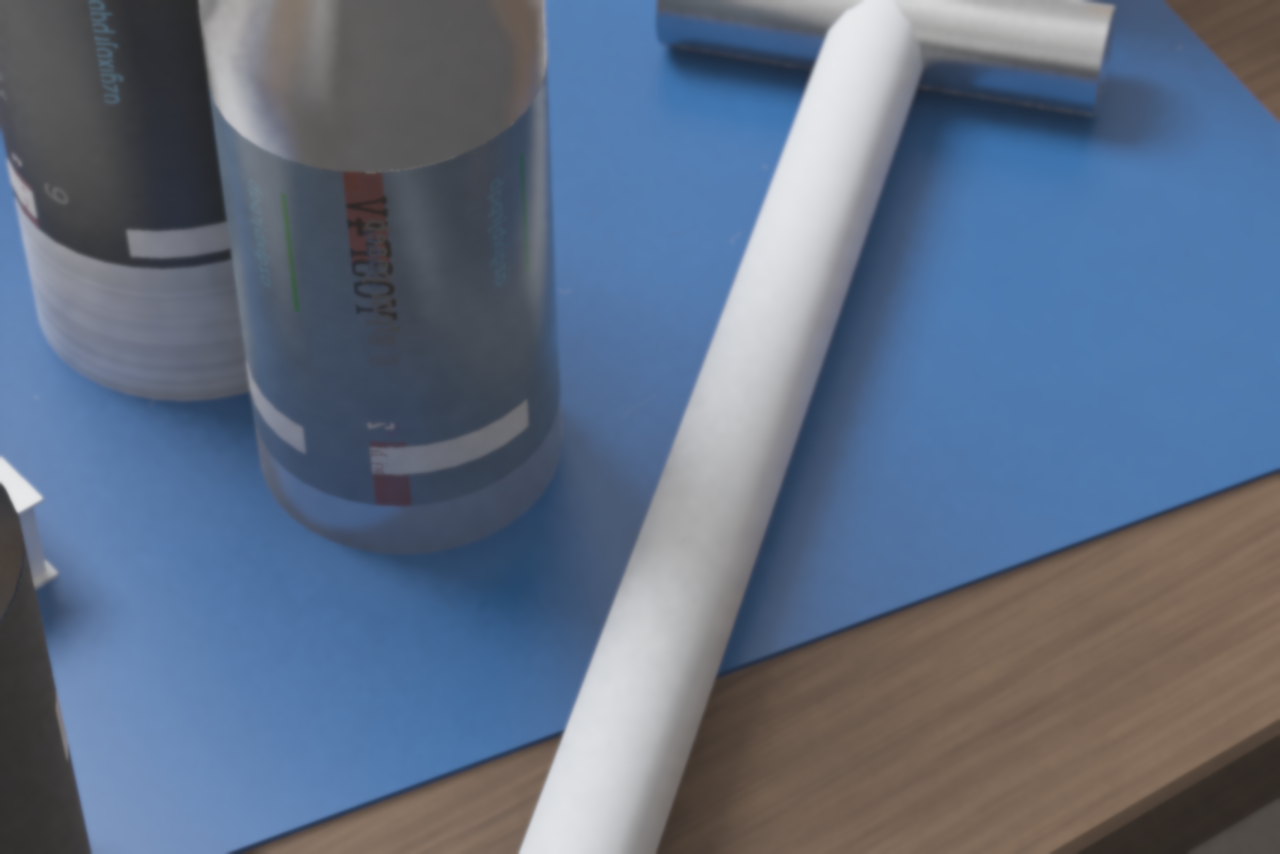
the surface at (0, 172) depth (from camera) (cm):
78
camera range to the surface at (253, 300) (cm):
65
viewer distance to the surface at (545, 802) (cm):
61
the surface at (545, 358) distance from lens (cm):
68
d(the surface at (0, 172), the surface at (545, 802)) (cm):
25
